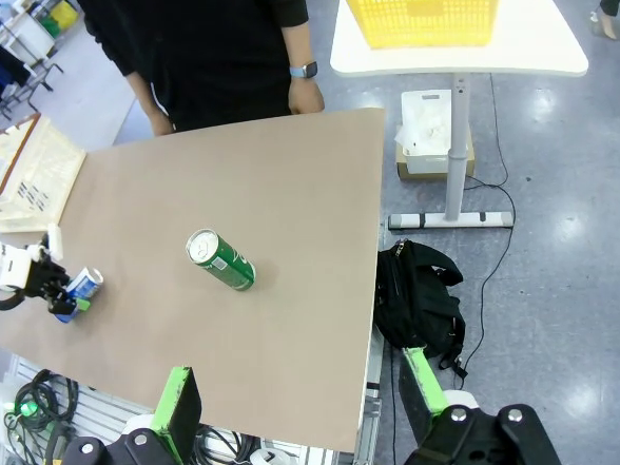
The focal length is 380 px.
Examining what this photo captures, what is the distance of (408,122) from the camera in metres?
1.569

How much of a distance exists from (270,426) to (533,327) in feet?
3.764

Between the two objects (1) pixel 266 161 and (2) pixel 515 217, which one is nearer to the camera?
(1) pixel 266 161

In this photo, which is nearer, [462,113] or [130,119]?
[462,113]

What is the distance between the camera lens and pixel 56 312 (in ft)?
2.012

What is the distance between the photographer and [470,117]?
67.28 inches

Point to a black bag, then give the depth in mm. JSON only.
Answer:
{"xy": [417, 301], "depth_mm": 1046}

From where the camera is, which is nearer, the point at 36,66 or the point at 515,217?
the point at 515,217

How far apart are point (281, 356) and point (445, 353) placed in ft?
2.905

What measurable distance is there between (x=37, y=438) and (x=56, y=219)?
1.993 ft

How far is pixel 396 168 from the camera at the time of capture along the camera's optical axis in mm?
1698

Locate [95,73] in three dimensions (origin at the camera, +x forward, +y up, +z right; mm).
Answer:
(3320, 1696, -2255)

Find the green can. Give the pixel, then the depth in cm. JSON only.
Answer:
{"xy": [221, 262], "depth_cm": 52.4}

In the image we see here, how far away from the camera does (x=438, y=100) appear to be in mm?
1584

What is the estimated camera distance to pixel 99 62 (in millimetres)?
3426

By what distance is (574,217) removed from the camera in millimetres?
1346

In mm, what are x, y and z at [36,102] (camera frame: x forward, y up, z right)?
(3657, 1637, -3390)

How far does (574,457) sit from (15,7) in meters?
8.784

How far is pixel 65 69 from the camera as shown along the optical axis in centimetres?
378.0
